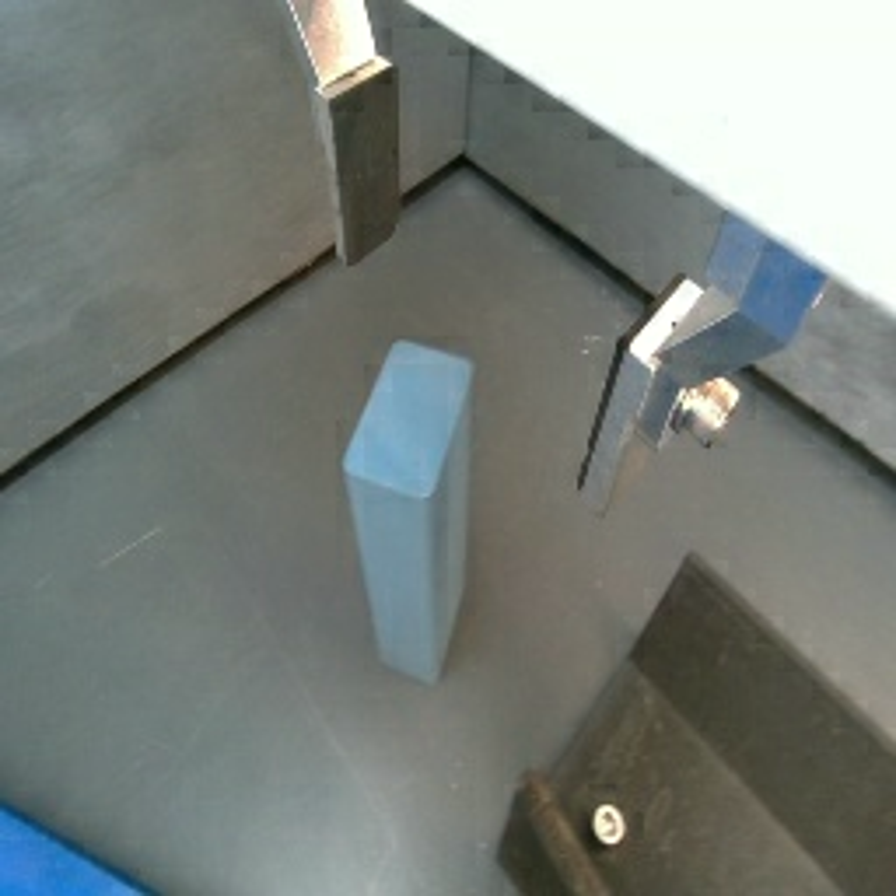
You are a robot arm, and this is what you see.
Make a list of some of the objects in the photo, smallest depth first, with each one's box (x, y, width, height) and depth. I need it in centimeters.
blue rectangular block: [707, 214, 119, 132], 8.5 cm
blue rectangular block: [343, 343, 129, 339], 14.9 cm

